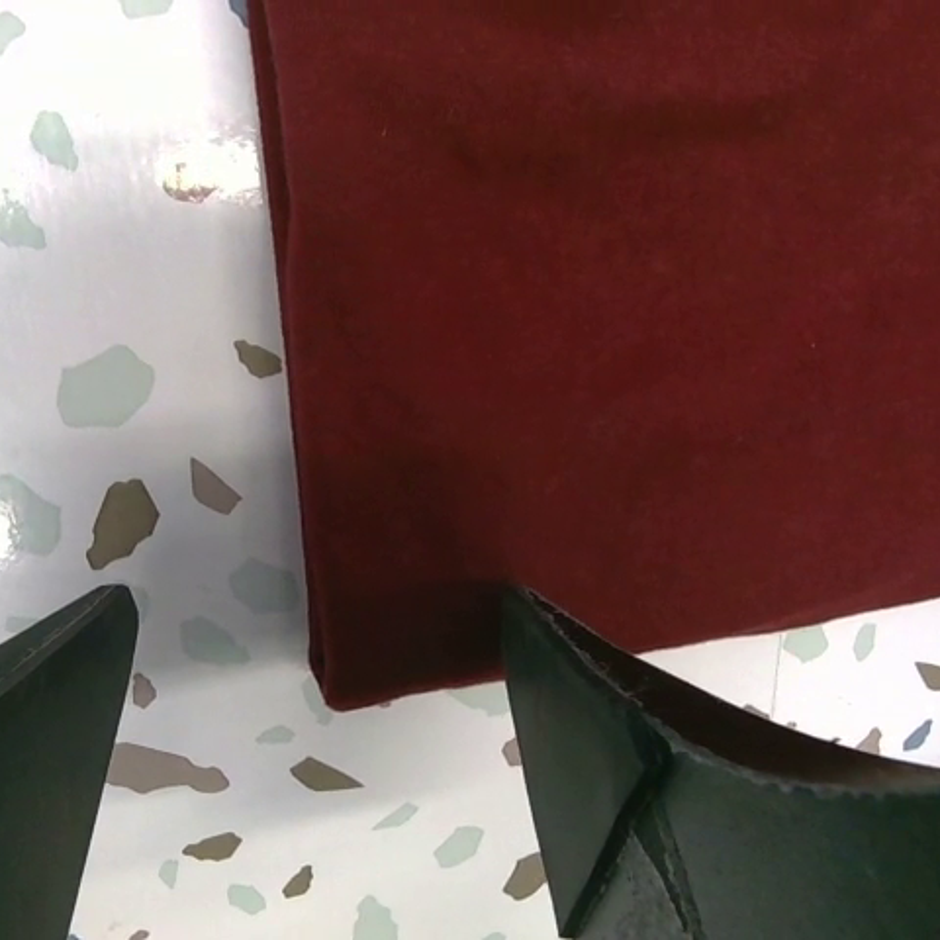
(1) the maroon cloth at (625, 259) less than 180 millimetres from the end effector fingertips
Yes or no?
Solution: yes
